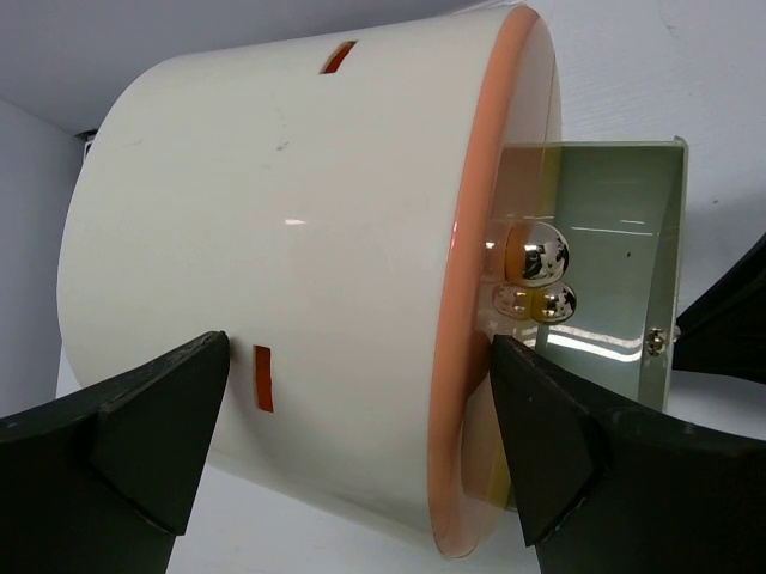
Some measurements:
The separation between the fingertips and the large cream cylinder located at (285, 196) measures 0.050 metres.
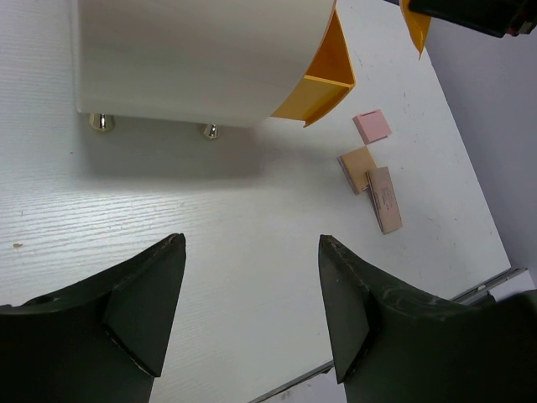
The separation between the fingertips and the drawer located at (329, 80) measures 0.208 metres.
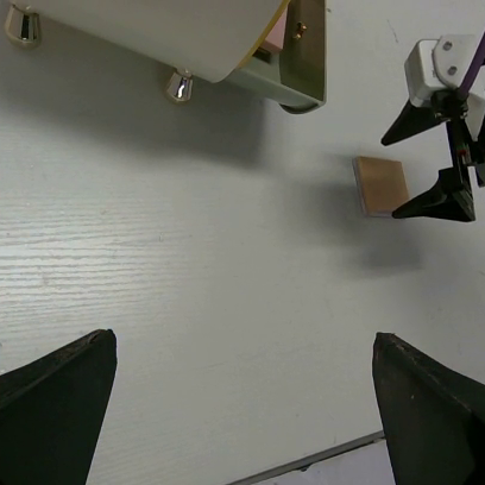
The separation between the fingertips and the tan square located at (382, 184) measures 0.416 metres.
